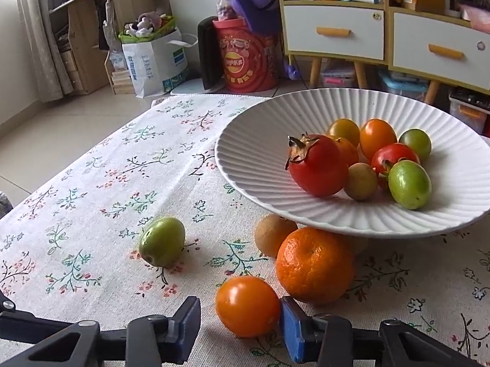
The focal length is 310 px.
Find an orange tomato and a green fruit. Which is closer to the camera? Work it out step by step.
Orange tomato: at (247, 305), depth ≈ 13.3 cm
Green fruit: at (162, 240), depth ≈ 18.8 cm
Comparison: 13.3 < 18.8
Closer to the camera: orange tomato
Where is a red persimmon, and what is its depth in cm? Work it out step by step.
Pixel: (314, 170)
Edge pixels: (285, 162), (345, 168)
Span in pixels = √((345 − 285)² + (168 − 162)²) = 60 px
Actual span ≈ 3.6 cm
Distance from the camera = focal length × actual span ÷ span in pixels = 310 × 3.6 ÷ 60 = 18.6 cm
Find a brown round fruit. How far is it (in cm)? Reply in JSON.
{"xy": [272, 235], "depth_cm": 18.0}
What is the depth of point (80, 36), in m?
1.55
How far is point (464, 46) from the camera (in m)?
0.64
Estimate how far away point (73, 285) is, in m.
0.20
